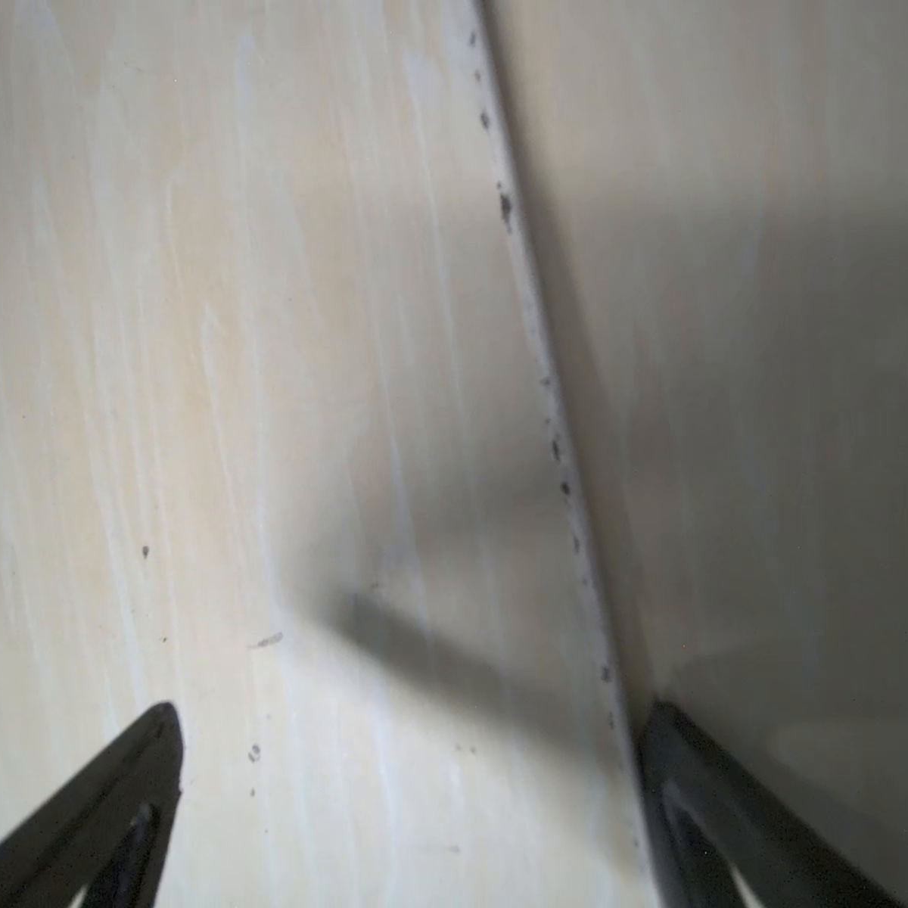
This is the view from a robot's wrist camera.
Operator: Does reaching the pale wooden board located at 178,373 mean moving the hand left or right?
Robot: left
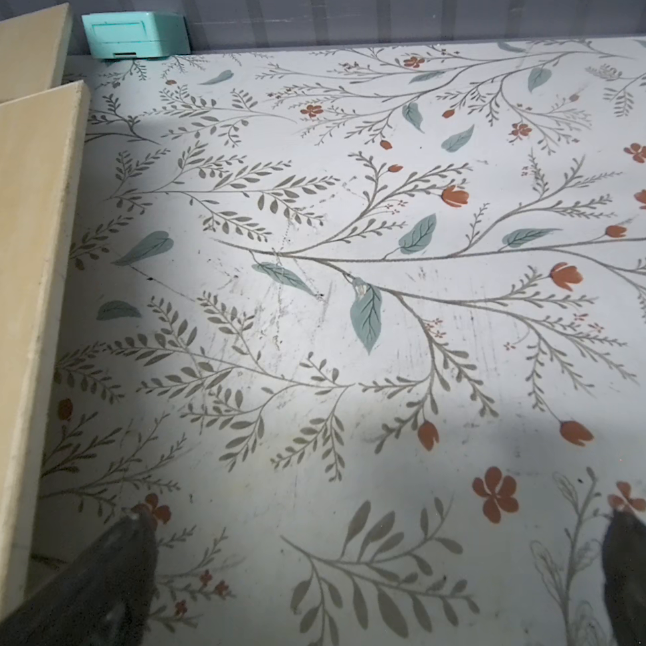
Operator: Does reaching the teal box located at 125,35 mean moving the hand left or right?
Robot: left
